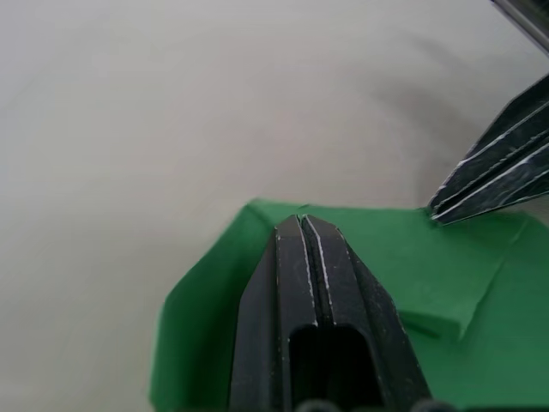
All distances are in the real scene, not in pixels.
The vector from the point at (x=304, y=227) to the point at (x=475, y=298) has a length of 5.4cm.
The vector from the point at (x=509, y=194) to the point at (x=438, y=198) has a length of 1.9cm.
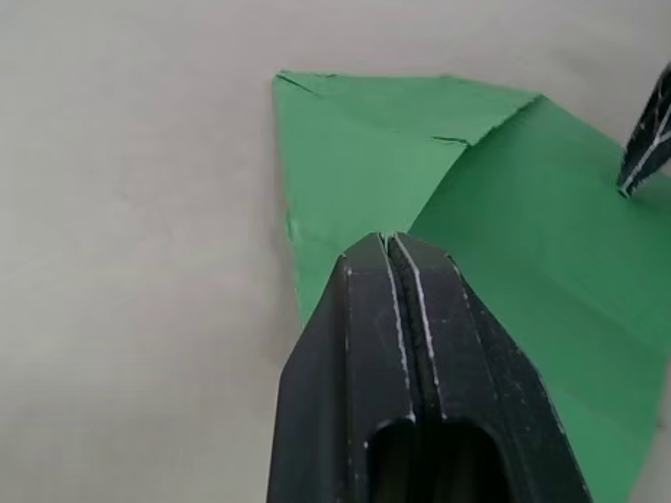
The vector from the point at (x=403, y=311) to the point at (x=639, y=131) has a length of 13.8cm.
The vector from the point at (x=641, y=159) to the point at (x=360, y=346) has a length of 14.0cm.
